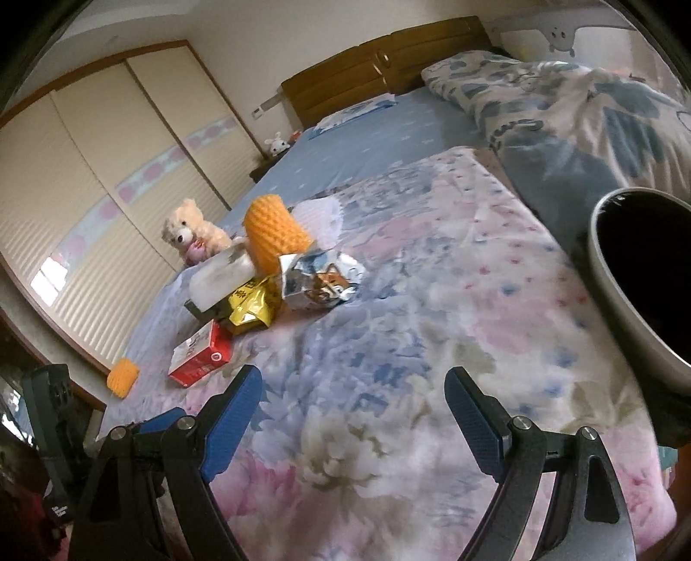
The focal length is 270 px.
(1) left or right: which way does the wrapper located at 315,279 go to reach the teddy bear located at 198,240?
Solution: left
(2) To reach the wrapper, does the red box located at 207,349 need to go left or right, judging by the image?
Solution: right
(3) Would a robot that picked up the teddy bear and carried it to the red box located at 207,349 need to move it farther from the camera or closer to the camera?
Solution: closer
